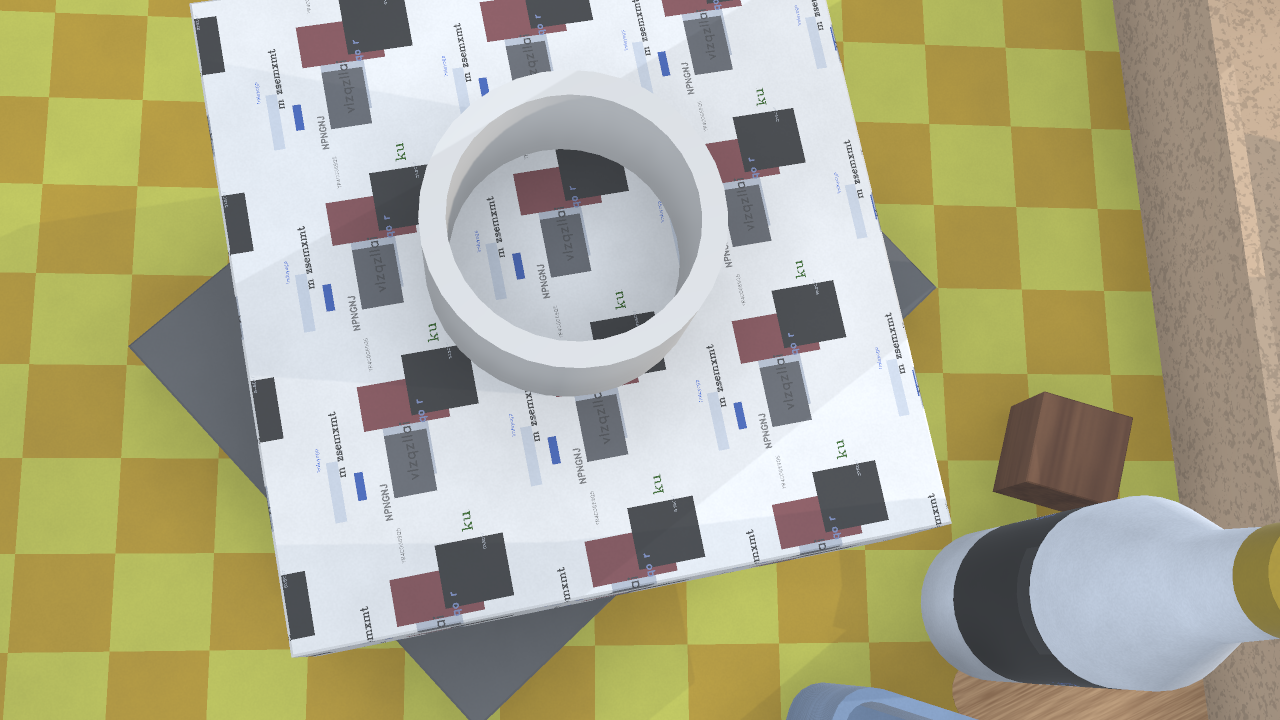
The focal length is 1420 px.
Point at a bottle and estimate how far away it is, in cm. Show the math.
Location: (1103, 596)
Endpoints: (1100, 503), (1100, 687)
Size in pixels = 687 - 503 = 184 px
Actual size ~ 5.8 cm
Depth = focal length * actual size / size in pixels = 1420 * 5.8 / 184 = 44.8 cm
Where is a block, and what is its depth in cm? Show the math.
Location: (1062, 453)
Endpoints: (1004, 441), (1123, 466)
Size in pixels = sqrt((1123 - 1004)**2 + (466 - 441)**2) = 122 px
Actual size ~ 4.8 cm
Depth = focal length * actual size / size in pixels = 1420 * 4.8 / 122 = 55.9 cm
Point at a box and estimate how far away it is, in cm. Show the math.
Location: (556, 251)
Endpoints: (241, 331), (881, 231)
Size in pixels = sqrt((881 - 241)**2 + (331 - 231)**2) = 648 px
Actual size ~ 21.3 cm
Depth = focal length * actual size / size in pixels = 1420 * 21.3 / 648 = 46.7 cm
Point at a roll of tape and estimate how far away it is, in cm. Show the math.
Location: (612, 135)
Endpoints: (476, 364), (655, 95)
Size in pixels = sqrt((655 - 476)**2 + (364 - 95)**2) = 323 px
Actual size ~ 9.9 cm
Depth = focal length * actual size / size in pixels = 1420 * 9.9 / 323 = 43.5 cm
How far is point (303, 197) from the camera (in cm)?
46.1
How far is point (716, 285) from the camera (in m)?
0.47
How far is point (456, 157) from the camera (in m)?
0.42
